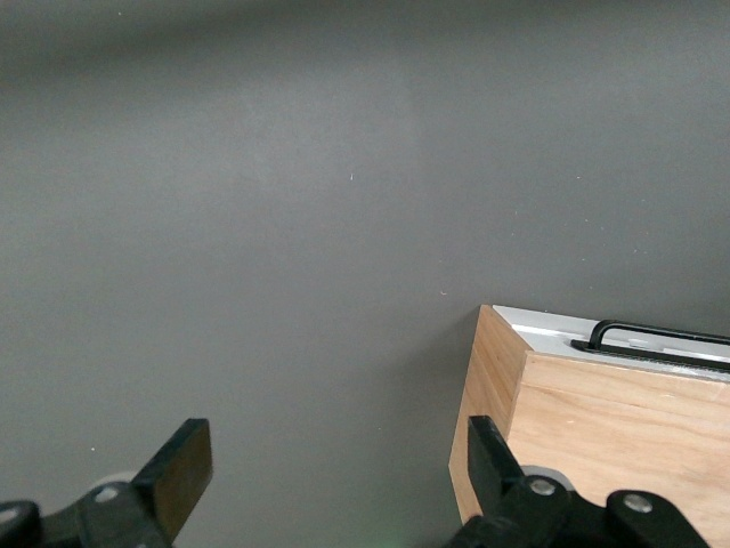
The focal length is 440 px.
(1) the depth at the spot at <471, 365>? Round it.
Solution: Approx. 62 cm
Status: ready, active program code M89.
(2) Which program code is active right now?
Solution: The active program code is M89.
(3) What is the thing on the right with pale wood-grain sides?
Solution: A wooden box
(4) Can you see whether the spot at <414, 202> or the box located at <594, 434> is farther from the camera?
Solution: The spot at <414, 202>
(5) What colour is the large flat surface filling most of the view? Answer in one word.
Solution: Grey
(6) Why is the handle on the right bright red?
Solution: It's black, not red.
